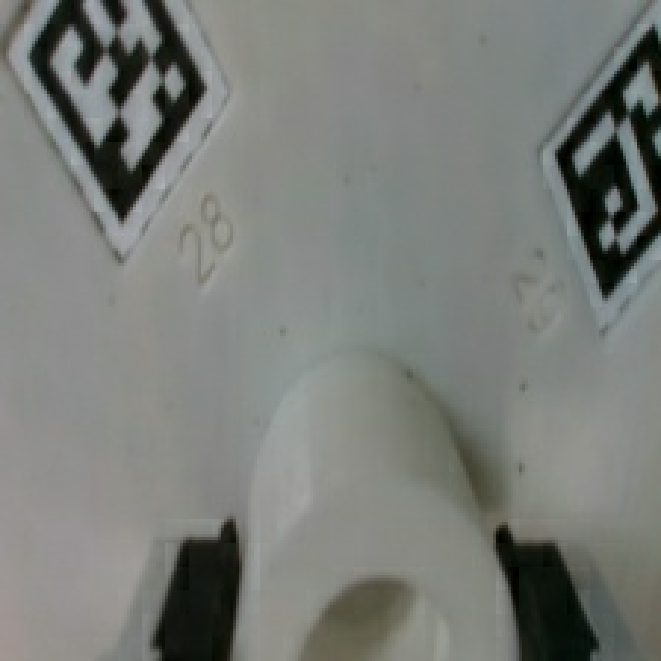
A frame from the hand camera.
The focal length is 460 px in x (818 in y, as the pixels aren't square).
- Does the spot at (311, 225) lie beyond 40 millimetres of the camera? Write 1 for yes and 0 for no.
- 1
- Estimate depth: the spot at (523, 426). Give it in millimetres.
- Looks like 87 millimetres.
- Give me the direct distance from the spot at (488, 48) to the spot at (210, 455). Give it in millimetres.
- I'd say 61 millimetres.
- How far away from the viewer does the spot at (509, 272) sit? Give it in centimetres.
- Around 8.1 centimetres.
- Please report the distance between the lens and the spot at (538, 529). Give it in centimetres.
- Around 9.2 centimetres.
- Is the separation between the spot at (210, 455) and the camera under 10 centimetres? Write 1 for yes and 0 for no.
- 1
